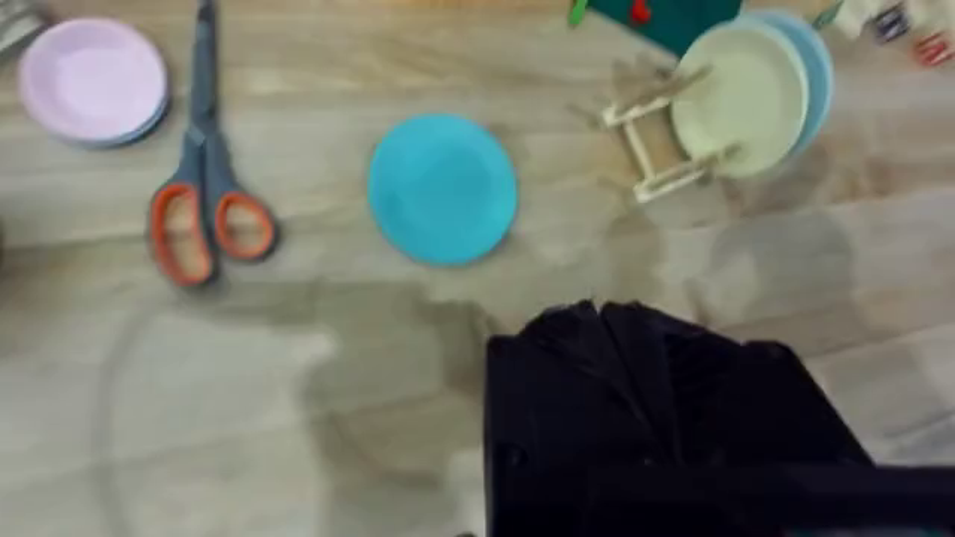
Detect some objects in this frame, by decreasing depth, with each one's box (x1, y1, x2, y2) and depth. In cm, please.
- blue plate: [369, 115, 518, 266]; 41.4 cm
- cream plate: [671, 21, 809, 178]; 40.6 cm
- blue plate: [742, 10, 834, 155]; 38.2 cm
- scissors with orange handles: [148, 0, 279, 288]; 37.1 cm
- pink plate: [19, 19, 167, 145]; 35.0 cm

